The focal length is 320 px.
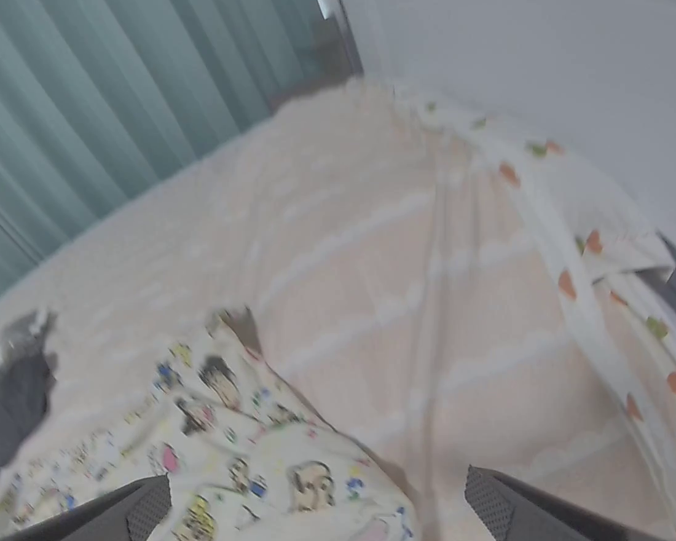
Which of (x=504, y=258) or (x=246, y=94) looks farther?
(x=246, y=94)

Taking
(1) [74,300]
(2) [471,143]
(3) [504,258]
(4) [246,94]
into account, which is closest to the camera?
(3) [504,258]

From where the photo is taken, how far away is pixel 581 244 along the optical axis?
0.219 meters

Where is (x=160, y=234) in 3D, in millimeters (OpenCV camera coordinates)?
(-418, -95, 689)

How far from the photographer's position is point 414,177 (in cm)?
29.0

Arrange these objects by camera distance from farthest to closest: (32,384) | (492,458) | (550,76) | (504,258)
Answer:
1. (32,384)
2. (550,76)
3. (504,258)
4. (492,458)

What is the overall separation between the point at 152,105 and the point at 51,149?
1.643 ft

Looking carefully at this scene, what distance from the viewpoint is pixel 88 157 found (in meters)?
1.121

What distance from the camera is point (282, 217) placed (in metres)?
0.344

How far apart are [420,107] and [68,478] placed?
0.681 m

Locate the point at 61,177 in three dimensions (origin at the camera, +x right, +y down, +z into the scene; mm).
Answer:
(-1224, -470, 1115)

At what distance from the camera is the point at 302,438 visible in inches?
8.56

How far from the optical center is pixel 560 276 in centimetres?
21.7

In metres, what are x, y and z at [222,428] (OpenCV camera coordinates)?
(-0.104, 0.141, 0.251)

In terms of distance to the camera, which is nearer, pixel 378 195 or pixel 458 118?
pixel 378 195

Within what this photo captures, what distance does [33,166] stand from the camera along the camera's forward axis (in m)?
1.034

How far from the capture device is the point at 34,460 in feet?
0.963

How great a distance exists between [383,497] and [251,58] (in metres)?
1.519

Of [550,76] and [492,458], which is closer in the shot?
[492,458]

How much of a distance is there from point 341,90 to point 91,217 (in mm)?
1339

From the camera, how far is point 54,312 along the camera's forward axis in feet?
2.121

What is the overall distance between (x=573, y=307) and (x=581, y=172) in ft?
0.436

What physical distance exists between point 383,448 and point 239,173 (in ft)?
1.710
